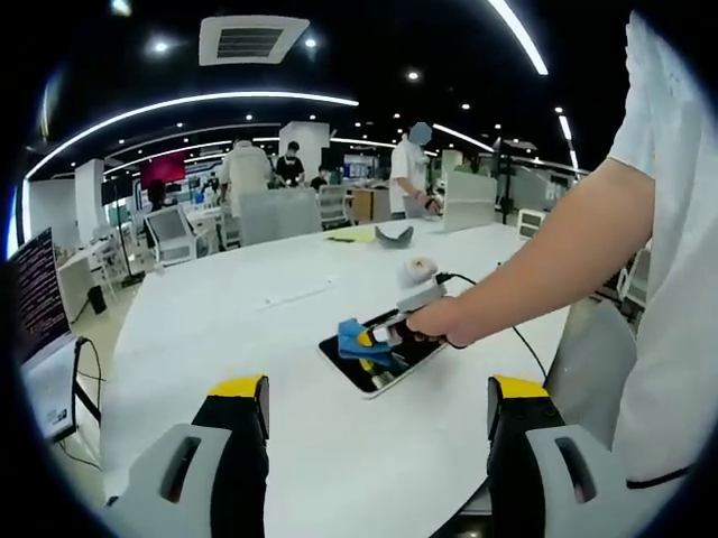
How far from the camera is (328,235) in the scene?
47.31 inches

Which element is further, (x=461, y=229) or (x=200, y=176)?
(x=200, y=176)

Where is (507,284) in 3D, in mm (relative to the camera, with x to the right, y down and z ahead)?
(153, 10, 241)

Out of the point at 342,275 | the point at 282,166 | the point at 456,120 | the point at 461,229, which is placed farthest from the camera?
the point at 456,120

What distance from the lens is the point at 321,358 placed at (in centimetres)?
41.5

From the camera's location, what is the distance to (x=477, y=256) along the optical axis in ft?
3.234

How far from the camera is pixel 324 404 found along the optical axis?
0.320 m

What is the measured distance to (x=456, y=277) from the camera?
76.1 cm

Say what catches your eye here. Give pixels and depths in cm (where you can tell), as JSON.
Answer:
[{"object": "dark rectangular mirror", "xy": [389, 372]}, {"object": "black cable", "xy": [530, 346]}, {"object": "cloth", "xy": [357, 340], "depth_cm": 42.5}, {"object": "yellow sheet", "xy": [350, 235], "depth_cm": 121.1}, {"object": "white table", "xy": [281, 325], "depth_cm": 49.6}, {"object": "monitor", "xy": [36, 303]}]

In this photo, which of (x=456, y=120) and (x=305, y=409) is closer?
(x=305, y=409)

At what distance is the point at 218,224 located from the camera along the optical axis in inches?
92.93

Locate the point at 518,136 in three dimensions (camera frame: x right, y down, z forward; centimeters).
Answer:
(356.4, -342.3, 430.2)

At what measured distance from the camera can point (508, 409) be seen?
0.074 meters

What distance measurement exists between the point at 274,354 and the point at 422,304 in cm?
29.3

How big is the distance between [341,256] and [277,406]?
68.6 centimetres

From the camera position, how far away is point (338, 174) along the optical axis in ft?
12.872

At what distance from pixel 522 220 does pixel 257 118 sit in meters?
5.730

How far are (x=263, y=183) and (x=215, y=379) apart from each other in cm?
198.9
